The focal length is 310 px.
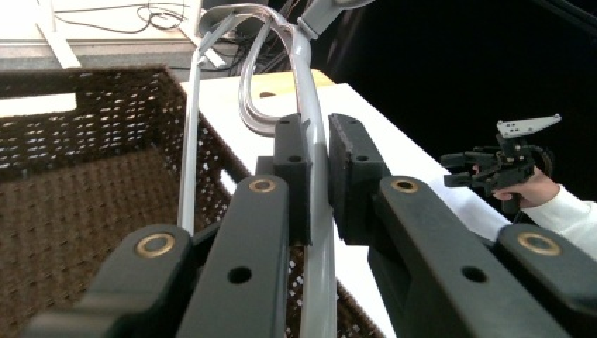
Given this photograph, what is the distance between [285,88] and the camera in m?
0.707

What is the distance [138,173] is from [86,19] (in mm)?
2001

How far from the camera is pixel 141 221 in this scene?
0.331 meters

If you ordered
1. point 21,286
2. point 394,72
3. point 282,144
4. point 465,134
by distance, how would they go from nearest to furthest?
point 282,144 < point 21,286 < point 465,134 < point 394,72

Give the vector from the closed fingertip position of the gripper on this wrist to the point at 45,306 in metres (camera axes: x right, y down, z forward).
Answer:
(-0.213, 0.118, 0.142)

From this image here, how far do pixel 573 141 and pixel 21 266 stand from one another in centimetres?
115.3

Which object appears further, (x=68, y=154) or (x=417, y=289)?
(x=68, y=154)

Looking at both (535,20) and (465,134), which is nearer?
(535,20)

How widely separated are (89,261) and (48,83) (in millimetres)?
176

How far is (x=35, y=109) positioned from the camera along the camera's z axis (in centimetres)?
36.3

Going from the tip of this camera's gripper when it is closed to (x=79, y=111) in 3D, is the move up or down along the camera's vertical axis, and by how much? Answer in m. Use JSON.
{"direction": "up", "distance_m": 0.058}

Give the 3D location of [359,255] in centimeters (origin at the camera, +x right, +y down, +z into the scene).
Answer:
(8.5, 12.0, 42.4)

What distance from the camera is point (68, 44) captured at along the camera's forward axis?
1542 mm

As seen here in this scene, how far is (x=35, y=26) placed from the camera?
5.090ft

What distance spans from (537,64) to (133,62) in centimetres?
184.3

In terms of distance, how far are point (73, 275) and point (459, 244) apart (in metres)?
0.327

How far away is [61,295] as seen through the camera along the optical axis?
0.849 feet

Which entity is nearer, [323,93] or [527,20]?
[323,93]

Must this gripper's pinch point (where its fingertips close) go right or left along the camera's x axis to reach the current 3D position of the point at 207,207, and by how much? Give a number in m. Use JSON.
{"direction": "left", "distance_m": 0.110}

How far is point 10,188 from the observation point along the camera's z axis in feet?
0.996

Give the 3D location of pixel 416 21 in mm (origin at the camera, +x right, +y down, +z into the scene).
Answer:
(393, -494, 1018)

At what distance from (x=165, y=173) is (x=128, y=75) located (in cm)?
12.3

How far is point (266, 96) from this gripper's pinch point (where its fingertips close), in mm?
573

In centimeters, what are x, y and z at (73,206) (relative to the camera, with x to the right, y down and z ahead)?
(-23.4, 3.8, 31.5)

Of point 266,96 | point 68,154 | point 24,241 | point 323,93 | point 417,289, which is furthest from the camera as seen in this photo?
point 323,93

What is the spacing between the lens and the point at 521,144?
18.93 inches

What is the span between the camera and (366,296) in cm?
38.1
